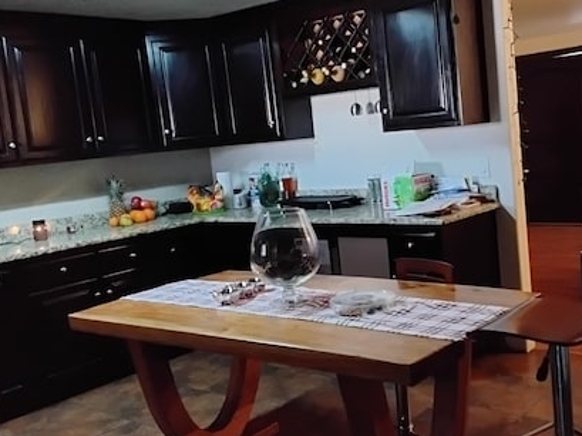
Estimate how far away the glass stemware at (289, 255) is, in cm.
233.8
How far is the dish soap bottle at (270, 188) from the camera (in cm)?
499.6
